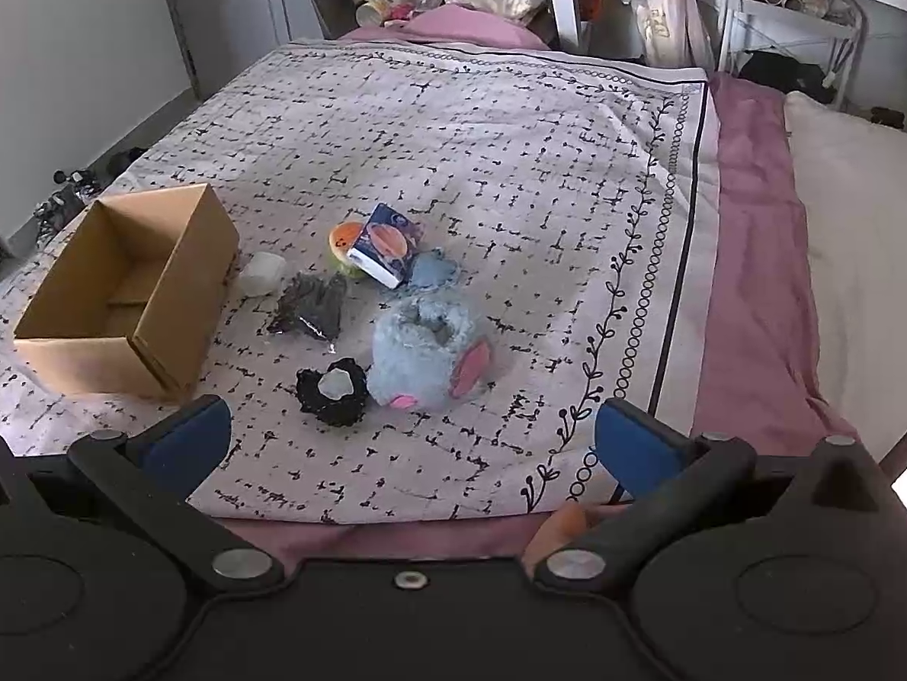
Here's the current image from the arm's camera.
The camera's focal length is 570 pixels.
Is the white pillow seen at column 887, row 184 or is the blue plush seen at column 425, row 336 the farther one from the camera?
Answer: white pillow
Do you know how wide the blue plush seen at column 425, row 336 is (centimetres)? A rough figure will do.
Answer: 8
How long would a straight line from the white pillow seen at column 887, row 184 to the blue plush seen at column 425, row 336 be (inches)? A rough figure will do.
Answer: 25
